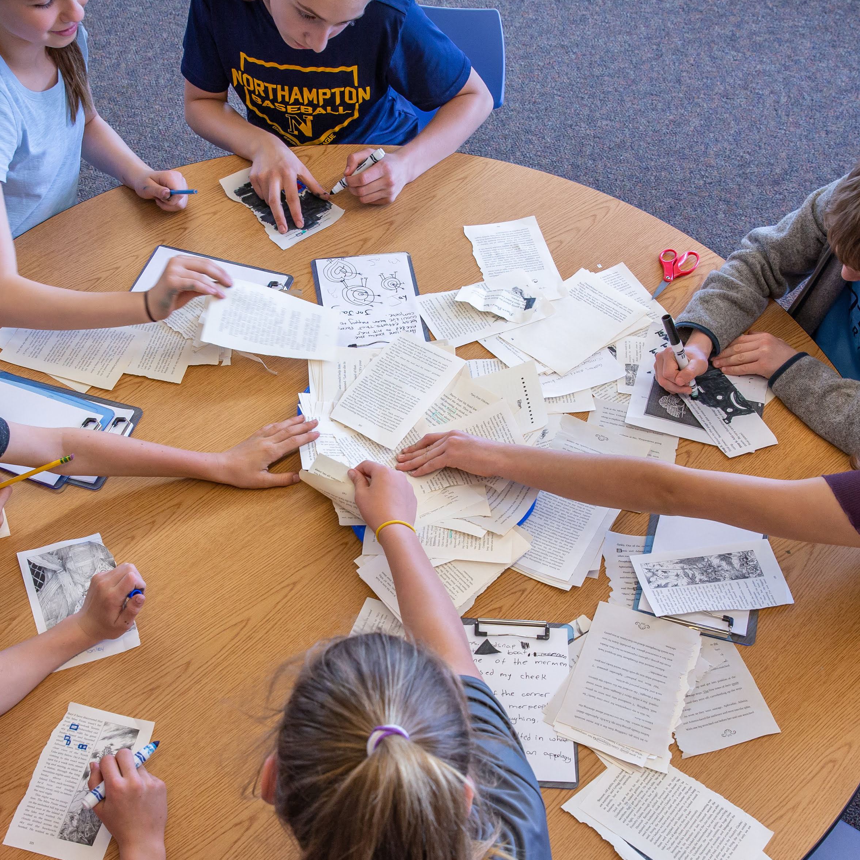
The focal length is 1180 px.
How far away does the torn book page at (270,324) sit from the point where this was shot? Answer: 172.9 centimeters
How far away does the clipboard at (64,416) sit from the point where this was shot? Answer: 165.5 centimeters
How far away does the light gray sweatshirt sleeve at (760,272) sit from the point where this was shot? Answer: 177.7 centimeters
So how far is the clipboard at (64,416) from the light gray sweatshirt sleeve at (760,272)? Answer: 104.5 centimeters
